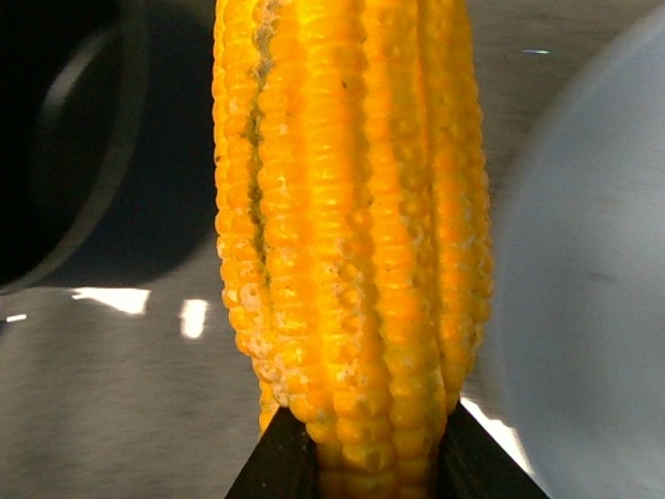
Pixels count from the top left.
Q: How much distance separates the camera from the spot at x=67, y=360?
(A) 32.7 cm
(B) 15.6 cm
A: (A)
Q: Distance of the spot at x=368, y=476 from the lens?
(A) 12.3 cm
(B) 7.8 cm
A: (B)
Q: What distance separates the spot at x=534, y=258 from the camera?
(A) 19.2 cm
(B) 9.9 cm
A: (A)
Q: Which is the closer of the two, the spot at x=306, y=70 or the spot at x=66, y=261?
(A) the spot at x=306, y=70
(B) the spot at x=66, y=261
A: (A)
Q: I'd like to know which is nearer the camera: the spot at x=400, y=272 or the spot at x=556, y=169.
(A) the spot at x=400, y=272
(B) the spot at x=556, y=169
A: (A)
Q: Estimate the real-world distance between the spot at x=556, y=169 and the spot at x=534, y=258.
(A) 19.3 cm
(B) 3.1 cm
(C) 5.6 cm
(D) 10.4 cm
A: (B)
